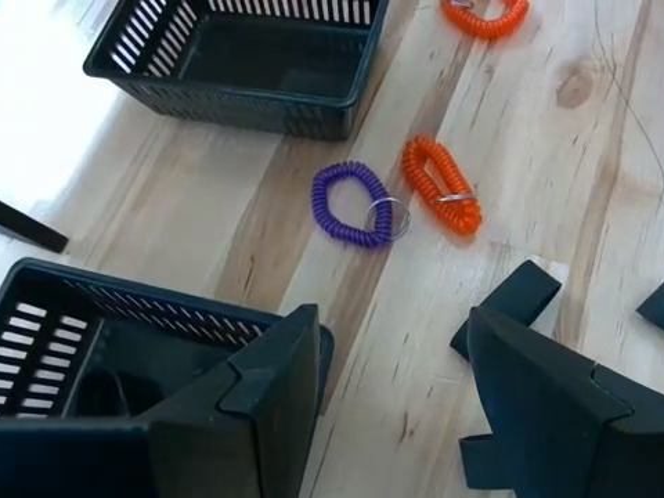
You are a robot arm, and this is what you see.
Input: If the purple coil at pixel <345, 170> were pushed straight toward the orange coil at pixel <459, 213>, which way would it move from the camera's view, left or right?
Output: right
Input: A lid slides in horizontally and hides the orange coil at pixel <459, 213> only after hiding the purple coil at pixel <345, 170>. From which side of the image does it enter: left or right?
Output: left
